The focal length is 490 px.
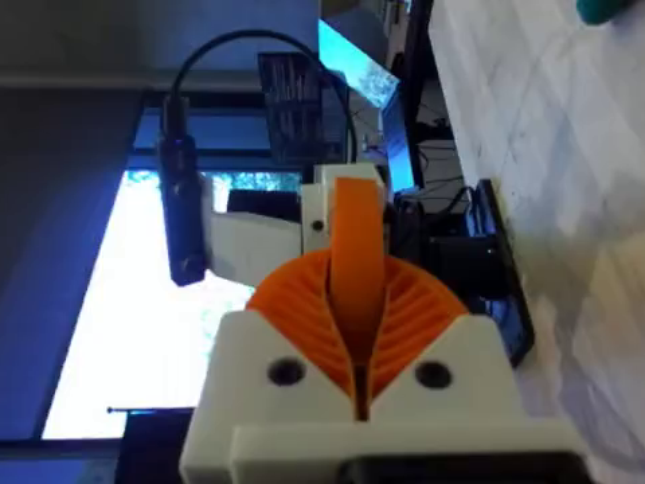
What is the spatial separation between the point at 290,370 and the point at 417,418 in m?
0.03

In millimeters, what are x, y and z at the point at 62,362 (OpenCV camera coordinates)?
(-1274, 591, 2484)

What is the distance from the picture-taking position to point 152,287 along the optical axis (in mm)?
2801

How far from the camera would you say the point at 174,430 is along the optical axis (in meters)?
1.81

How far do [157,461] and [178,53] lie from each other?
2561 millimetres

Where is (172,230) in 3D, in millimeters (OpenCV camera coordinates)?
(-116, -9, 387)

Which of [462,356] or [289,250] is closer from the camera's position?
[462,356]

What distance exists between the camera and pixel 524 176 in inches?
17.80

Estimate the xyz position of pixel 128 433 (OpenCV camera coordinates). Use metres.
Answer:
(-0.699, 0.693, 1.820)

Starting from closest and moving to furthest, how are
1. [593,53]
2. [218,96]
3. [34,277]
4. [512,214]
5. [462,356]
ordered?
[462,356] < [593,53] < [512,214] < [34,277] < [218,96]

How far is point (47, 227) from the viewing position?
113.56 inches

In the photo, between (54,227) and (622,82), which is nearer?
(622,82)

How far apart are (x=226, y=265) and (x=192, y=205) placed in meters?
0.06

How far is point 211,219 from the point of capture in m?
0.39

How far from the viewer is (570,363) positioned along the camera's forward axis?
0.36 m

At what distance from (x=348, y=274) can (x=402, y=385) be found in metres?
0.04

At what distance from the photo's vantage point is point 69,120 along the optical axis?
10.915 ft

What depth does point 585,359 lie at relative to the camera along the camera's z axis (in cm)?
34.3

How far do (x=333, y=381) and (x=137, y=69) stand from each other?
12.167 feet

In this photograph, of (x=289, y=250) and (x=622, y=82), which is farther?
(x=289, y=250)

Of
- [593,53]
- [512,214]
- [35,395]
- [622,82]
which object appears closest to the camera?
[622,82]

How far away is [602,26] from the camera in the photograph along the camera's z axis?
0.32m

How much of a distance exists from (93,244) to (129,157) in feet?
2.32
